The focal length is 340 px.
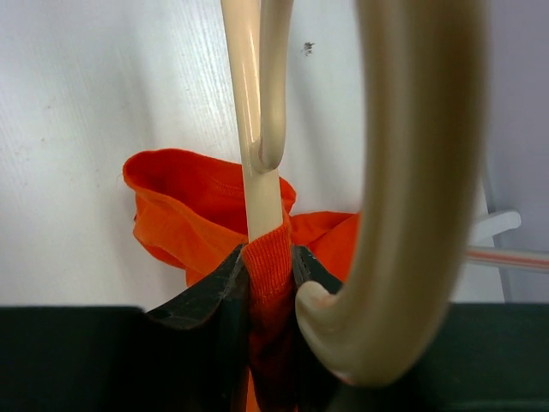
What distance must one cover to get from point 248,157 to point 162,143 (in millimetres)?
302

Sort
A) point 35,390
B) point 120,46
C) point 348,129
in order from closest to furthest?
point 35,390 → point 120,46 → point 348,129

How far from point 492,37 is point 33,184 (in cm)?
65.0

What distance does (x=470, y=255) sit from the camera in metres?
0.419

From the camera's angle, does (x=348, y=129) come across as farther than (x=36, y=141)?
Yes

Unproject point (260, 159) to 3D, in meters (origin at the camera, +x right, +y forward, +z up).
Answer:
(-0.004, 0.119, 0.016)

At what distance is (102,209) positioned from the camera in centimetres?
37.4

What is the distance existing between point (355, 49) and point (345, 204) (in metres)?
0.219

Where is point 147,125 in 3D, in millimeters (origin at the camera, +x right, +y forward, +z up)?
(-142, 387, 91)

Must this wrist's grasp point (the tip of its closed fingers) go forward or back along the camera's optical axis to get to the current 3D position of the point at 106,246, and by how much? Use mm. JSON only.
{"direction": "forward", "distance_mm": 227}

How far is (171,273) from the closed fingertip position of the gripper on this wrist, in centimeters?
28.3

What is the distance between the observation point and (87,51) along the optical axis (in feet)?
1.199

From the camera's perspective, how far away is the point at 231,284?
0.095 meters

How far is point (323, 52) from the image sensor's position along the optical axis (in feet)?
1.498

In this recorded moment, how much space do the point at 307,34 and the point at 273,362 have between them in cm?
44.5

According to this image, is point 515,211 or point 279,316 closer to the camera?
point 279,316

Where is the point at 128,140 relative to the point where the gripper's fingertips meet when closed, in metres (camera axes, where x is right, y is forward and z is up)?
(-0.162, 0.232, 0.094)

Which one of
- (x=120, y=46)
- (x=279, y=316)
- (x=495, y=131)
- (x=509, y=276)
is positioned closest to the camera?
(x=279, y=316)

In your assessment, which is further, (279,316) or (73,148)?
(73,148)

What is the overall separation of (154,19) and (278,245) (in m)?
0.385

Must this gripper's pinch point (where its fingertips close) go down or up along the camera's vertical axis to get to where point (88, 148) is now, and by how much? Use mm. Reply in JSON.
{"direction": "up", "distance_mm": 82}

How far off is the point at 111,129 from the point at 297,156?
22.5 centimetres

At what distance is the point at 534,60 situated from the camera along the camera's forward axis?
1.525ft

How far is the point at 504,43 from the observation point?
0.494 m

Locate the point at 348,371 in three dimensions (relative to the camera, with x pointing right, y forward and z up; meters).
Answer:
(0.010, 0.042, -0.021)

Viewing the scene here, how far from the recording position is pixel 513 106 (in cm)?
50.6

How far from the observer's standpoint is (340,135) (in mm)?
467
